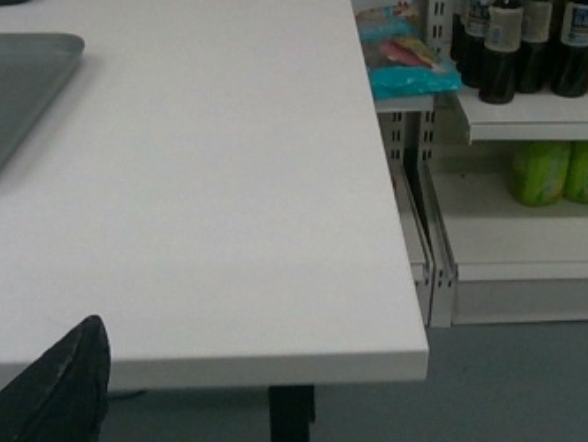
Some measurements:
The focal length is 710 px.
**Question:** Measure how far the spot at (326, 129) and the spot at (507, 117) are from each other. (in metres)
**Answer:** 0.779 m

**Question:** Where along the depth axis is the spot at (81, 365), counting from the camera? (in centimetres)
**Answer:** 9.1 cm

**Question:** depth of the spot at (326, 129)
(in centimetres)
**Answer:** 51.1 cm

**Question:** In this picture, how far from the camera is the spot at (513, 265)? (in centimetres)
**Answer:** 128.5 cm

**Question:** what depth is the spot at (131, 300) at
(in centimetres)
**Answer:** 36.1 cm

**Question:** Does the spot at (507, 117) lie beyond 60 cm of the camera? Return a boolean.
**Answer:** true

